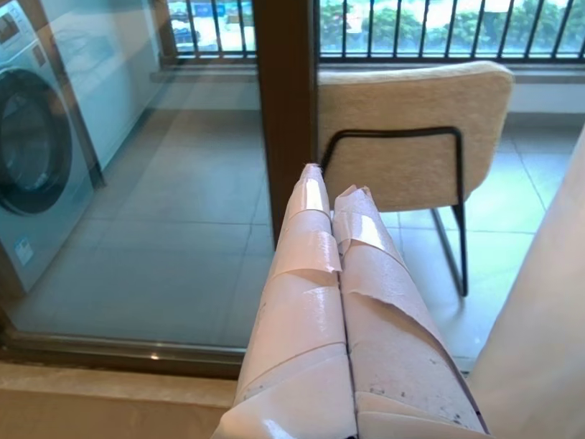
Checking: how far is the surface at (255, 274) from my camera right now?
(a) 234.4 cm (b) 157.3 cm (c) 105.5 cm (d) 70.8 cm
(c)

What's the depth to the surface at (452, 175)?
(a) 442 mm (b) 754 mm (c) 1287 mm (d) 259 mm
(c)

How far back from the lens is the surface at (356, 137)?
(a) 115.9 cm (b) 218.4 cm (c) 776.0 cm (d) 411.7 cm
(a)

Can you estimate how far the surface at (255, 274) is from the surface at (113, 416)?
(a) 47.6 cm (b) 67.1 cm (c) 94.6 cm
(b)

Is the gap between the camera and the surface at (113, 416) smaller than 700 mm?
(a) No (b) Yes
(a)

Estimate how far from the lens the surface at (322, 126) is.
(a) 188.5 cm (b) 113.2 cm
(b)

